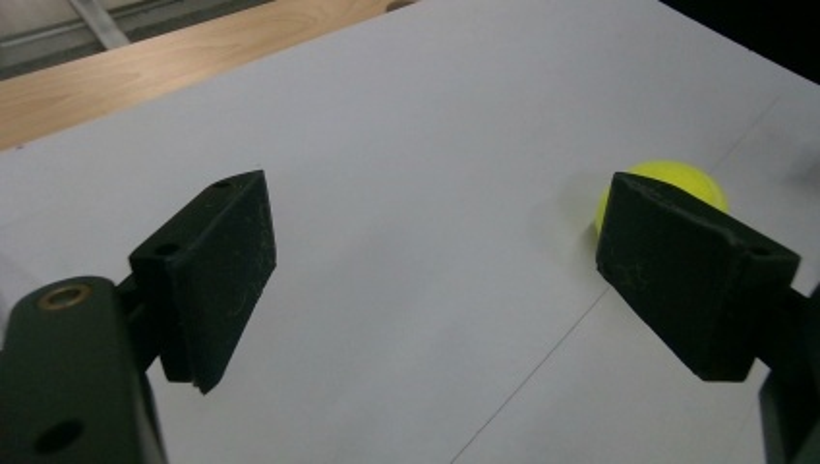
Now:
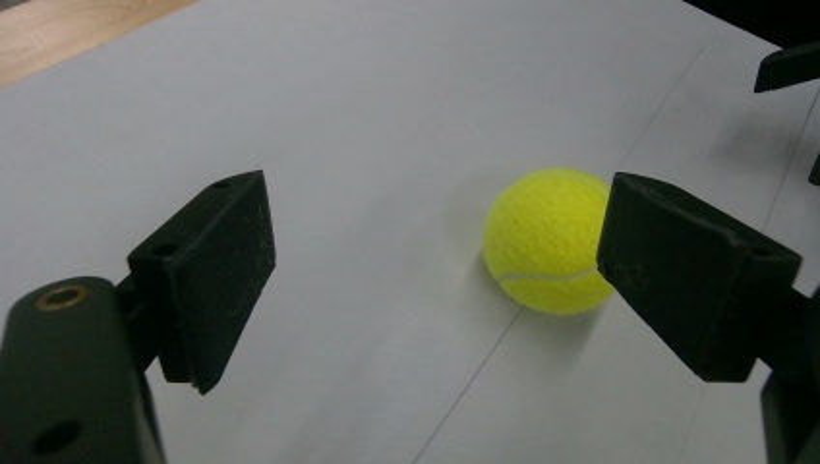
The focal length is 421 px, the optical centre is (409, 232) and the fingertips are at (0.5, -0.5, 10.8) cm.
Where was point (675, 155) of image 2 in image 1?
[753, 178]
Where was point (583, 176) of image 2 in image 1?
[697, 170]
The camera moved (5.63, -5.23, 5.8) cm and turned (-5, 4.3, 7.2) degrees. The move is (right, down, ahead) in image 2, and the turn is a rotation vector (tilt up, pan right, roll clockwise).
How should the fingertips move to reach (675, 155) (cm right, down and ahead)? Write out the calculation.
Same point in image 1: (753, 178)
Lens distortion: small
Without the rotation = (753, 178) rotated by (5, -4.3, -7.2) degrees = (698, 105)
Shift in y = 105 - 155 = -50 px
Pixels from centre = 105 - 232 = -127 px
Depth = (focal length * move down - pixels from centre * move ahead) / shift = (421 * (-5.23) - (-127) * 5.8) / (-50) = (-2201.83 - (-736.6)) / (-50) = -1465.23 / (-50) = 29.3 cm
Right of the camera ~ 18.7 cm
Down from the camera ~ -5.4 cm
Offset = (right, down, depth) - fingertips = (18.7, -5.4, 29.3) - (0.5, -0.5, 10.8) = (18.2, -4.9, 18.5) cm
Between the fingers? no
